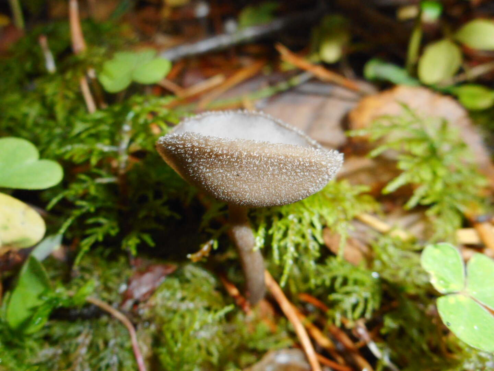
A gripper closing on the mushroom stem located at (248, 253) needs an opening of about 0.003 metres.
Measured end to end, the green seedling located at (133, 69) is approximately 0.014 metres.
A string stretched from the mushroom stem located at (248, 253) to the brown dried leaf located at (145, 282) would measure 0.019 metres.
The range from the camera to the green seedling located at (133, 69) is 0.083 metres.
